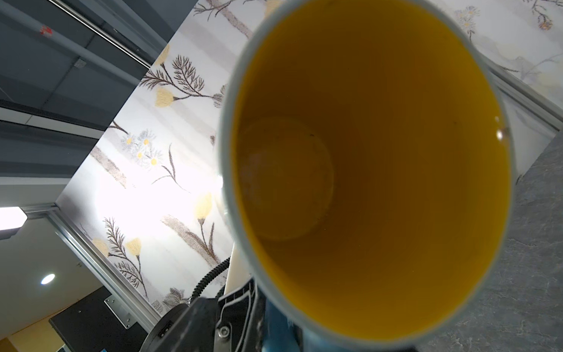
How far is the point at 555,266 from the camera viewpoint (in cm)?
39.0

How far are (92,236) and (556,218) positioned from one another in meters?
1.093

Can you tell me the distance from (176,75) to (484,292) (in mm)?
877

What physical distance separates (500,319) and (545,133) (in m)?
0.463

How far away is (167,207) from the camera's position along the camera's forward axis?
2.462 ft

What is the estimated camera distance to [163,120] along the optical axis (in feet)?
2.479

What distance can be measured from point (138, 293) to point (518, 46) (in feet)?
3.619

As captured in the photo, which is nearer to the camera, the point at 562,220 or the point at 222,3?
the point at 562,220

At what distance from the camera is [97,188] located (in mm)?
778

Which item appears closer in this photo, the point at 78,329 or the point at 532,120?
the point at 532,120

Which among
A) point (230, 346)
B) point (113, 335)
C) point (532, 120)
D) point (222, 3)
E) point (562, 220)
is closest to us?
point (230, 346)

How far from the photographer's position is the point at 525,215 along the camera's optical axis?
500 millimetres

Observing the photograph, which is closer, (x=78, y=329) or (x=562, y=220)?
(x=562, y=220)

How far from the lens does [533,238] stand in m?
0.453

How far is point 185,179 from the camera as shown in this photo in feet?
2.442

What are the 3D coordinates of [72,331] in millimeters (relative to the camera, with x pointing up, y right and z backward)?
(-400, -578, -727)

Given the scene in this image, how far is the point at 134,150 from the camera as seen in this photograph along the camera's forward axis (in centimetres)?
76.6

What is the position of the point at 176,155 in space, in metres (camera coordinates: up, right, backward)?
(0.059, -0.306, -0.749)

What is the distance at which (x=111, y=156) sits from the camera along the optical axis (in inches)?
30.51

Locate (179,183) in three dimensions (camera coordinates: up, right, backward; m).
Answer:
(-0.019, -0.294, -0.747)

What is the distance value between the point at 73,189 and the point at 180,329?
3.069 feet

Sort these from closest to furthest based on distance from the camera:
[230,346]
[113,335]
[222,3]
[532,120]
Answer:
[230,346] → [532,120] → [222,3] → [113,335]

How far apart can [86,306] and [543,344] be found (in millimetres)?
1036
